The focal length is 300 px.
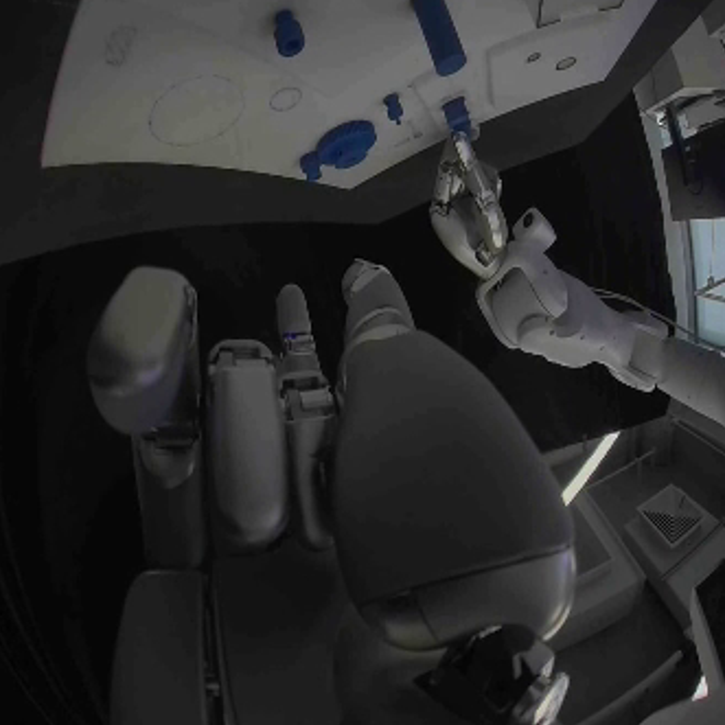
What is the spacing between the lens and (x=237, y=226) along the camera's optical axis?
382 mm

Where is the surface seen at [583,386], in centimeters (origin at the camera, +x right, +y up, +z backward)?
(97.2, -9.2, -107.6)

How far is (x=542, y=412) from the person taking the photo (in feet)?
3.78

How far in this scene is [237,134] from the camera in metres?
0.19

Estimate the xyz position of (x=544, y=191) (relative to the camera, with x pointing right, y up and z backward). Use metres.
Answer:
(0.575, 0.429, -0.760)

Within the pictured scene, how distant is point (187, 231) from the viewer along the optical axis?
0.31m

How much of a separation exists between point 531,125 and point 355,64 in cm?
39.2

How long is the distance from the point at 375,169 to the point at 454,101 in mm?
168

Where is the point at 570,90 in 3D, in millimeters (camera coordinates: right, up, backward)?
(266, 276, -254)

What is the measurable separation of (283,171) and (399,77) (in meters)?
0.15

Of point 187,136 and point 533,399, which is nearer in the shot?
point 187,136

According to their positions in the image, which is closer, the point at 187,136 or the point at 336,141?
the point at 187,136

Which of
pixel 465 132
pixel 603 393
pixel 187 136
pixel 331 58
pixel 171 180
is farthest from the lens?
pixel 603 393

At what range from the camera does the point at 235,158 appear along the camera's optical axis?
21.9 centimetres

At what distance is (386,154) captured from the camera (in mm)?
343

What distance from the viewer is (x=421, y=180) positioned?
1.740 feet

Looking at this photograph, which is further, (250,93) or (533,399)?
(533,399)

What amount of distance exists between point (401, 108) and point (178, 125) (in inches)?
7.20

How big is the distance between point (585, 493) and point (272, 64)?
2.96 metres

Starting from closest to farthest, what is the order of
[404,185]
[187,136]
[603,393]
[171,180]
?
[187,136], [171,180], [404,185], [603,393]

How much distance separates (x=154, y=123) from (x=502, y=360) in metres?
1.17

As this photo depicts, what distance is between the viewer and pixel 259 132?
0.20 metres

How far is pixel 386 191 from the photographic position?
0.53m
